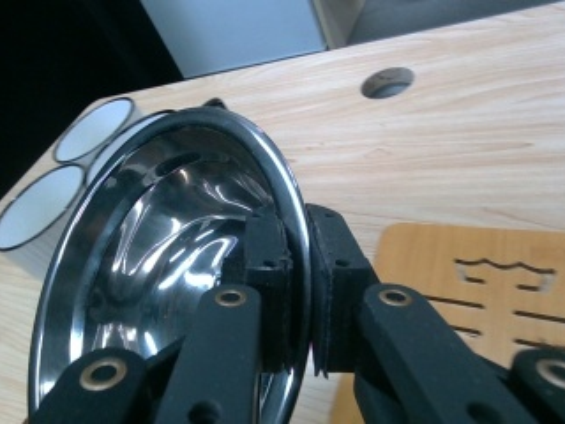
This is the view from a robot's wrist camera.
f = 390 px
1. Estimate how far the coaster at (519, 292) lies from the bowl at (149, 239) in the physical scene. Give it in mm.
193
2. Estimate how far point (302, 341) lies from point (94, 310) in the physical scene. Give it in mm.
132
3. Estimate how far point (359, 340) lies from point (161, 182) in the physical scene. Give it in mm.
135
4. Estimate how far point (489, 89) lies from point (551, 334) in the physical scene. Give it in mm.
204
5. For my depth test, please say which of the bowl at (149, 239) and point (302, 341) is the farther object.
bowl at (149, 239)
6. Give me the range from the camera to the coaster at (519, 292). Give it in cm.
20.7
